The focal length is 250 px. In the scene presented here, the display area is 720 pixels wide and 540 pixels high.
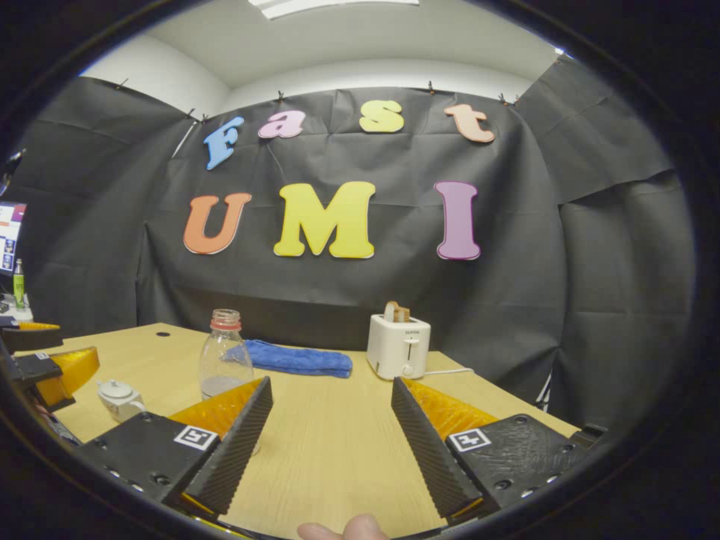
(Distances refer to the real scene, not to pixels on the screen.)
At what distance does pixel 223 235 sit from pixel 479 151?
1.070m

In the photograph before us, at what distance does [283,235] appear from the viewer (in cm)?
83.4

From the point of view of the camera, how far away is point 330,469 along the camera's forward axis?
20.1cm

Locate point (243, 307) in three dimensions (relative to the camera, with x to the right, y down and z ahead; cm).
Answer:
(-41.1, 14.3, 79.7)

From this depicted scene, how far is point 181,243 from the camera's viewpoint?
0.831 m

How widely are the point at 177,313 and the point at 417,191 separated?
109.2 cm

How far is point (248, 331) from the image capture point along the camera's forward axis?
2.612ft

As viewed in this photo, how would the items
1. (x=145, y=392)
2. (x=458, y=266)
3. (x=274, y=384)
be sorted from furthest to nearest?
(x=458, y=266)
(x=274, y=384)
(x=145, y=392)

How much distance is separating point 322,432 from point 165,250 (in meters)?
1.008

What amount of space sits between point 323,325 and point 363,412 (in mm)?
443

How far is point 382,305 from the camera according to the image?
2.602ft

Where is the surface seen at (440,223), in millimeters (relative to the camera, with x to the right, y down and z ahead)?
(275, -181, 797)

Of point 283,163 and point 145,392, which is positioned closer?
point 145,392

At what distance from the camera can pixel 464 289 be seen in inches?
30.59

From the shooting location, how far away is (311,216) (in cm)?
83.7

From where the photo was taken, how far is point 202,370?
18.8 centimetres

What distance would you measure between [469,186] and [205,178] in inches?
42.19

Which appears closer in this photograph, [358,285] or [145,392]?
[145,392]

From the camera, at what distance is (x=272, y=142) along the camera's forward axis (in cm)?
87.9

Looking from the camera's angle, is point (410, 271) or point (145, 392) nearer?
point (145, 392)

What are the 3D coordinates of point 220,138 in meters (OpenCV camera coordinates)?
(-0.640, -0.755, 0.898)

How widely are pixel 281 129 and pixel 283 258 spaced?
0.685m

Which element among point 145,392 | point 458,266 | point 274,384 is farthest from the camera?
point 458,266
